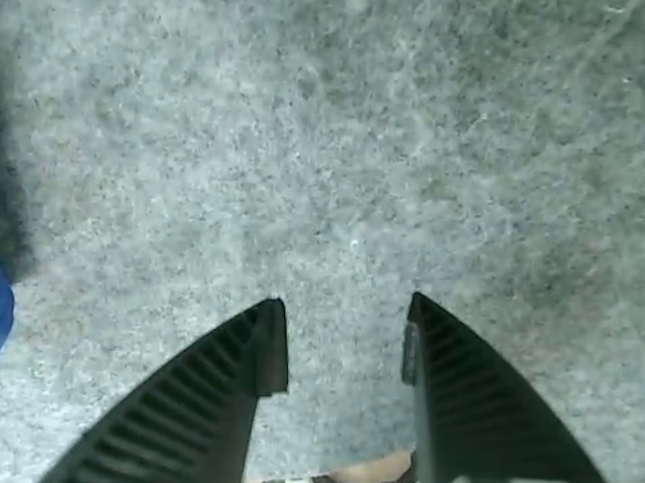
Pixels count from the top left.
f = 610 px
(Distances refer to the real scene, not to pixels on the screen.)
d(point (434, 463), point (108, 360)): 140mm
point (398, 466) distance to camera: 249mm
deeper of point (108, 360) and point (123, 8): point (108, 360)
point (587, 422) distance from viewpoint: 234mm
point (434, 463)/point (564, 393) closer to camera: point (434, 463)
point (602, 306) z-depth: 196mm
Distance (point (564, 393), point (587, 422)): 22mm
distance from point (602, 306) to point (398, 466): 105mm
